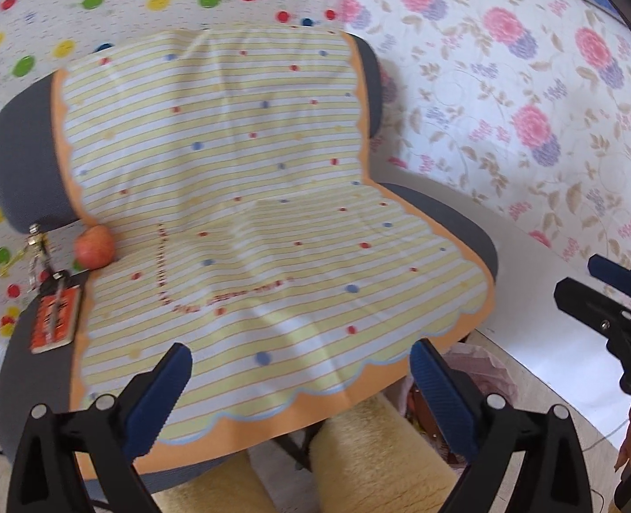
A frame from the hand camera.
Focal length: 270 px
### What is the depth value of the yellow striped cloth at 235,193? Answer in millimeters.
I'd estimate 469 millimeters.

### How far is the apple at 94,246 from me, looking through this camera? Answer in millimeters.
Looks like 323 millimeters.

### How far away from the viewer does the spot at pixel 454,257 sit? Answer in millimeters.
The camera is 381 millimeters from the spot at pixel 454,257.

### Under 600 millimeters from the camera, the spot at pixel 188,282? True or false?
True.

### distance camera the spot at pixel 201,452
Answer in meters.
It's roughly 0.169 meters from the lens.

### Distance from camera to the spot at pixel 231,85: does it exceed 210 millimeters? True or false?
True.

